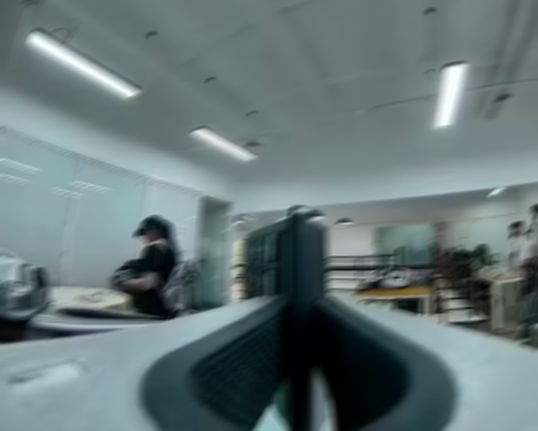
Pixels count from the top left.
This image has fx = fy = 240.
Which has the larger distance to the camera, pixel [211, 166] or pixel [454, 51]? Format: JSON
{"value": "pixel [211, 166]"}
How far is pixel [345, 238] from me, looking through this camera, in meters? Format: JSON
{"value_m": 6.03}
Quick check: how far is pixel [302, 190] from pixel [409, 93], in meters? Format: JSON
{"value_m": 2.63}
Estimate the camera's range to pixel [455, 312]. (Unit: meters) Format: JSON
{"value_m": 3.23}
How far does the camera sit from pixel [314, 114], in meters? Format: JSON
{"value_m": 3.93}
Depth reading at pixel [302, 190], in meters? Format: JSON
{"value_m": 4.70}
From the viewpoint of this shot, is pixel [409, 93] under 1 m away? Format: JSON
{"value": false}
